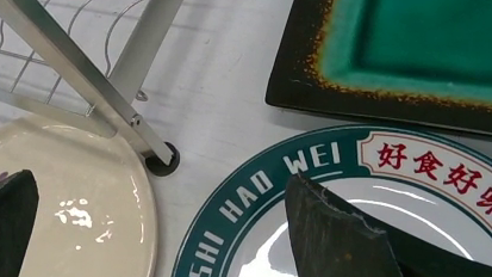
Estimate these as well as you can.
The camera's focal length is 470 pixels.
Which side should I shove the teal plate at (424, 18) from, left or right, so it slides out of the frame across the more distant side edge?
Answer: Right
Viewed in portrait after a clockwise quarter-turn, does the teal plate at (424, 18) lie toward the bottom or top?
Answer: Bottom
